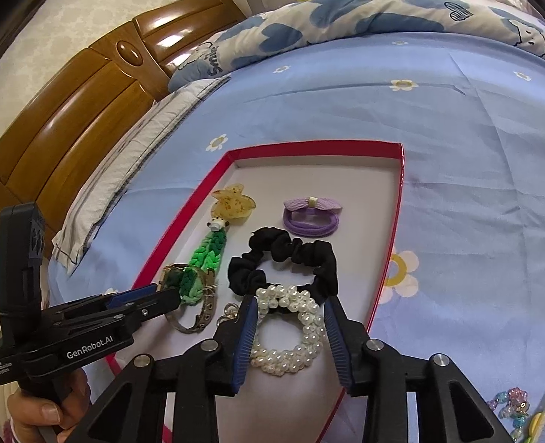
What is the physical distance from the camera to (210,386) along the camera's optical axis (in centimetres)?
5.9

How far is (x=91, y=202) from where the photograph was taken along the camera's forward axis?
447 mm

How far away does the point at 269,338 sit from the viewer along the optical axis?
0.144 meters

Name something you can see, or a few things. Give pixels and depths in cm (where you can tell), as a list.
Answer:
- pearl bracelet (294,337)
- bow (312,213): 18.6 cm
- black scrunchie (282,262): 17.7 cm

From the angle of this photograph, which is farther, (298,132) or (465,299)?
(298,132)

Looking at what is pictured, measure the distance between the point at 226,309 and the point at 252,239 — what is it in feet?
0.194

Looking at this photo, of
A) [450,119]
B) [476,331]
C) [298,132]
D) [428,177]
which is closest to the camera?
[476,331]

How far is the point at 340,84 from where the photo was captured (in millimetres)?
334

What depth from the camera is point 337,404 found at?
85mm

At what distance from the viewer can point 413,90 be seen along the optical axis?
25.0cm

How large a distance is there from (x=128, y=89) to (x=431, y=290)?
1.169 m

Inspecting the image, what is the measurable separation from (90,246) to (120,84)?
30.41 inches

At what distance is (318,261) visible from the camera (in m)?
0.146

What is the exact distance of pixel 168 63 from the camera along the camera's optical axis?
864mm

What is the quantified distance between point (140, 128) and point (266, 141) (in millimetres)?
522

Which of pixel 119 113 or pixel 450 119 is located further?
pixel 119 113

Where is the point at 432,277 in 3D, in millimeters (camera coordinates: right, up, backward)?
(105, -35, -123)

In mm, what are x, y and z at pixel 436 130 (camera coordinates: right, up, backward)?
(176, 105, -192)
